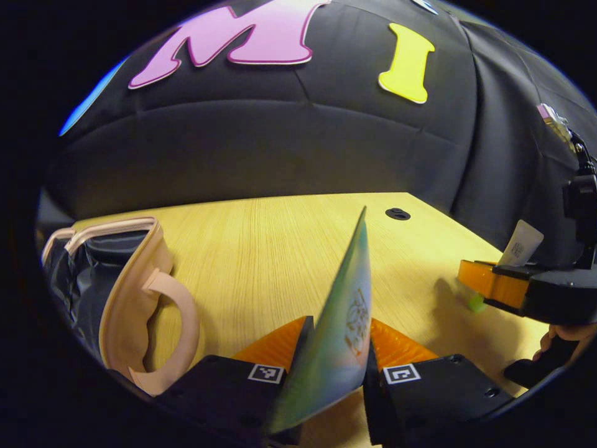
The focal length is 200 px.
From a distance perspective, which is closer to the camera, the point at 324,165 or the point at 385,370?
the point at 385,370

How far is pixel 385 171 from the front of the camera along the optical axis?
413mm

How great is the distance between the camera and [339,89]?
0.281 m

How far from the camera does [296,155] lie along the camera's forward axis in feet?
1.162

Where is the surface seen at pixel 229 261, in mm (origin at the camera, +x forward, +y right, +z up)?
(251, -94, -55)

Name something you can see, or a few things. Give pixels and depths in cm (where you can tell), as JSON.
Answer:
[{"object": "light wooden table", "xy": [273, 242], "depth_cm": 28.6}, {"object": "pink suitcase", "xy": [137, 298]}, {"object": "white tube", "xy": [521, 244]}]

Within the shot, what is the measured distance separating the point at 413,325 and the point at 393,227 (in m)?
0.214

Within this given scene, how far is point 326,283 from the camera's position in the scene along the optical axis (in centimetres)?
21.9

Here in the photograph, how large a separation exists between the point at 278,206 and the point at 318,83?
281mm

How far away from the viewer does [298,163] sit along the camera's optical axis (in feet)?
1.198

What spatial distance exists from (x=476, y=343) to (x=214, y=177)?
19.67 inches

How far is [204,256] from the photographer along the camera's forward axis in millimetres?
256

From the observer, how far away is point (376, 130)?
345 millimetres

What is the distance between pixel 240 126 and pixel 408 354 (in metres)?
0.391

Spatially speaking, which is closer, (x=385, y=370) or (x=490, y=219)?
(x=385, y=370)

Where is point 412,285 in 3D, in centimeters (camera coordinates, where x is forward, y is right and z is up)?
(19.8, 13.3, -8.5)

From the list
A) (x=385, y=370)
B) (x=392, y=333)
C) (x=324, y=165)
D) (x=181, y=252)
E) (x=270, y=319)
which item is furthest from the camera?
(x=324, y=165)

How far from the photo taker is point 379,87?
0.286 metres
